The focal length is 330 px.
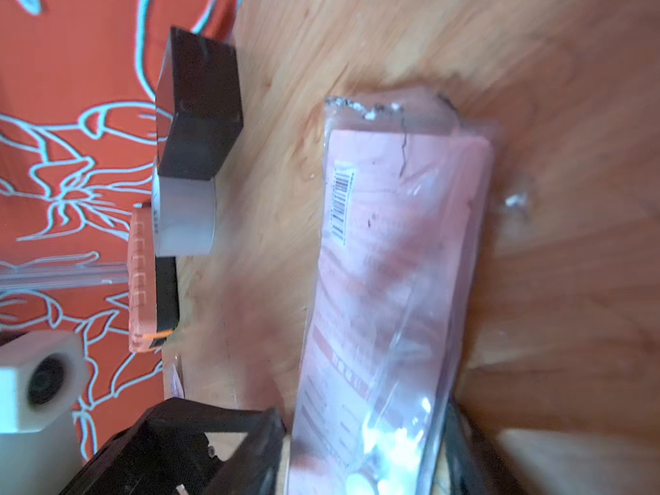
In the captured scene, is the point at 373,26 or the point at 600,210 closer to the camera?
the point at 600,210

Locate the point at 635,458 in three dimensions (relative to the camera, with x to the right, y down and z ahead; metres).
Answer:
(0.059, 0.038, 0.058)

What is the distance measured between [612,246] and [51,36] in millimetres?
423

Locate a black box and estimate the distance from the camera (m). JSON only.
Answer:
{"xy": [200, 122], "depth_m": 0.246}

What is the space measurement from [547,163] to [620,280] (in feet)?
0.091

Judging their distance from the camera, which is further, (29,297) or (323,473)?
(29,297)

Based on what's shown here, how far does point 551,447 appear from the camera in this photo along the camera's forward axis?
0.234ft

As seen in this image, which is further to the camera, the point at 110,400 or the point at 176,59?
the point at 110,400

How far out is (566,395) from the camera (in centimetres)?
6.8

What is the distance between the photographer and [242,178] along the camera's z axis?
0.870 feet

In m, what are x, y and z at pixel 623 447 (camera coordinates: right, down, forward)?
(0.058, 0.037, 0.059)

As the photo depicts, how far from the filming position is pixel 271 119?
20.9 cm

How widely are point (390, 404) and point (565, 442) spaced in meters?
0.049

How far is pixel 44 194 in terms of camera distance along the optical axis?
0.515 meters

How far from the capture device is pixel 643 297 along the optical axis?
0.183 ft

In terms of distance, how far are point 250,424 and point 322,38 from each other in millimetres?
203

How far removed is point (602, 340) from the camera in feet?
0.202

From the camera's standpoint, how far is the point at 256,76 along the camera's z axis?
0.231 m
